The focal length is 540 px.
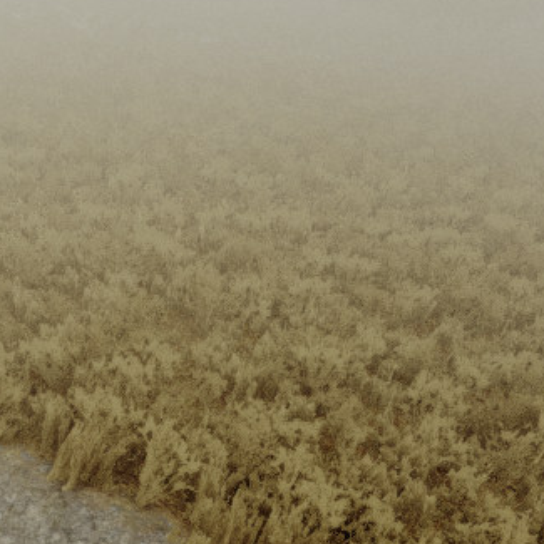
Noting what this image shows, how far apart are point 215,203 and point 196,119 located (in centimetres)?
585

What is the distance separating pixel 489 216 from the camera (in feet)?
34.1

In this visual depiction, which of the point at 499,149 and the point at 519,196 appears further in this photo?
the point at 499,149

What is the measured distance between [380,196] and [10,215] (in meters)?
7.34

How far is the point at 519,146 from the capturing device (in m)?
16.8

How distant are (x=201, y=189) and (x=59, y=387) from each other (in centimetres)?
595

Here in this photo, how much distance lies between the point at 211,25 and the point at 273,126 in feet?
76.3

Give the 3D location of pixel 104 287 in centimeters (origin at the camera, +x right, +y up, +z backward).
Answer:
(-218, -20, -677)

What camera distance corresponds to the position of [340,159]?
40.9 feet

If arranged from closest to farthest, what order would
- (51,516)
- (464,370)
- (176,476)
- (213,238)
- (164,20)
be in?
1. (51,516)
2. (176,476)
3. (464,370)
4. (213,238)
5. (164,20)

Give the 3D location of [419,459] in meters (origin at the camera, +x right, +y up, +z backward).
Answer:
(1.36, -1.76, -5.02)

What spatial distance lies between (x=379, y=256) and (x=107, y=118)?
8257 mm

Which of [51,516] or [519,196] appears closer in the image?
[51,516]

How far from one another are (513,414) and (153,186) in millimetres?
7249

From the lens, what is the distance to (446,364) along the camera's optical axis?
6441 millimetres

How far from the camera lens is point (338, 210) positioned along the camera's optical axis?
999 cm

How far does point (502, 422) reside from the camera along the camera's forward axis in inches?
224

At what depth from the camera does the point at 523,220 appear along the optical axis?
1004cm

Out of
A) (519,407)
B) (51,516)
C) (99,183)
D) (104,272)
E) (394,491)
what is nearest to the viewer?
(51,516)

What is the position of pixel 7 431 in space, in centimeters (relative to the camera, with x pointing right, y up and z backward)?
(-225, -134, -415)

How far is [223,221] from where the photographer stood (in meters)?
8.71

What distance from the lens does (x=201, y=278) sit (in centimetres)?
700

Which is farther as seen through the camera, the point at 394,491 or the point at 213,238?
the point at 213,238
